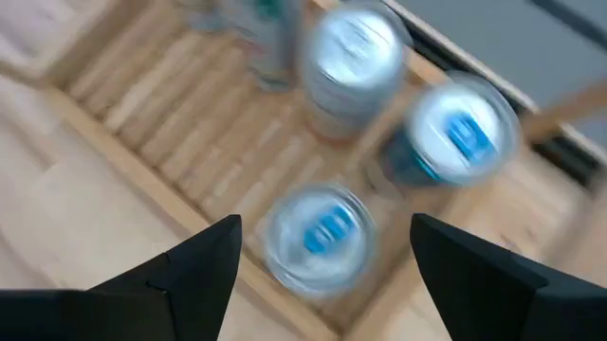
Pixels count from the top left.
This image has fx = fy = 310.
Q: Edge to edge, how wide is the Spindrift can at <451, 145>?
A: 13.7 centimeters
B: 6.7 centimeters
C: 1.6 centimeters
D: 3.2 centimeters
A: B
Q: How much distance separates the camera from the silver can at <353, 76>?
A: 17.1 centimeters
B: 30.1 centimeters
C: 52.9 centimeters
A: A
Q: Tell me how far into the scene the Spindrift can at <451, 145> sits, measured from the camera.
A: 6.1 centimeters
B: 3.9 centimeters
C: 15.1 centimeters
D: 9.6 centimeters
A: C
